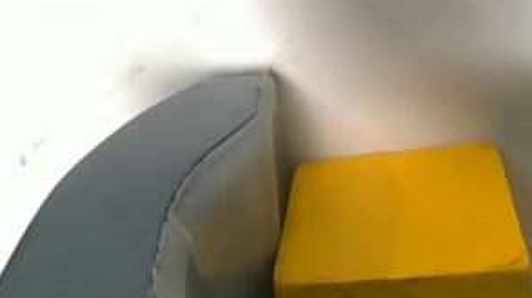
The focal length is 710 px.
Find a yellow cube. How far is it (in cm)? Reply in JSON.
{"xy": [403, 262], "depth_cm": 11.1}
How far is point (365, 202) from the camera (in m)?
0.127
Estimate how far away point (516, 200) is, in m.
0.145
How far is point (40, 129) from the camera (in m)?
0.152
